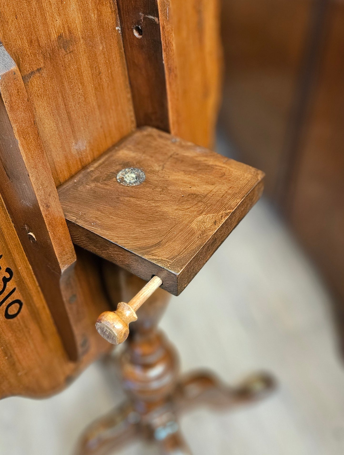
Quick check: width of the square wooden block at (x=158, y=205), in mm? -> Around 174mm, I'd say.
